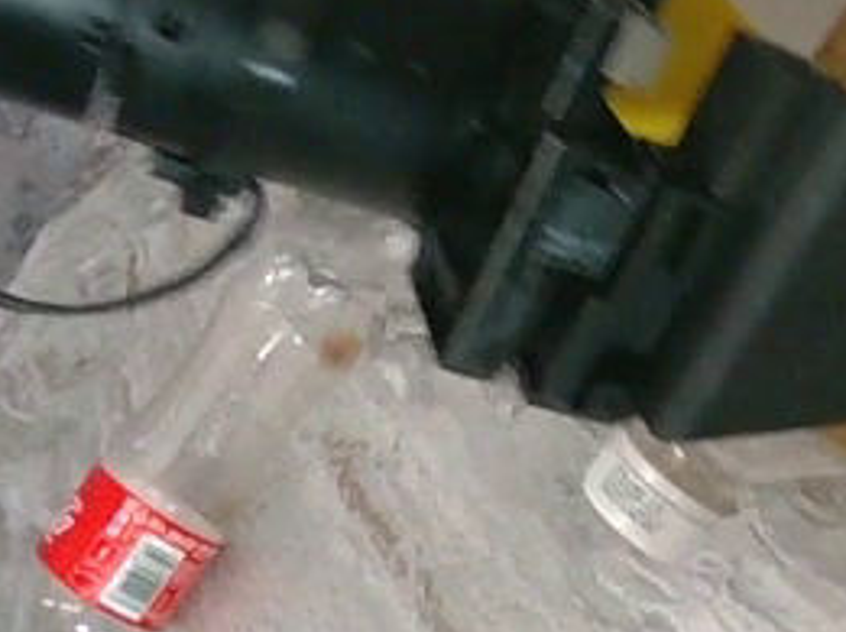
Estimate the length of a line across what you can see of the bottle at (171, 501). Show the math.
Physical size: about 6.2 cm
Opposite edges: (104, 453), (225, 540)
Apparent size = sqrt((225 - 104)^2 + (540 - 453)^2) = 149 px
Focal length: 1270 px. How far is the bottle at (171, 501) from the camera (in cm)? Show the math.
Depth = focal length * physical size / apparent size = 1270 * 6.2 / 149 = 52.8 cm
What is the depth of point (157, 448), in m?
0.51
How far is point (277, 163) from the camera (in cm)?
19.7
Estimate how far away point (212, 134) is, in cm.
18.9
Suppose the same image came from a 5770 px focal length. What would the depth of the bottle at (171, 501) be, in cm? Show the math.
Depth = focal length * physical size / apparent size = 5770 * 6.2 / 149 = 240.1 cm
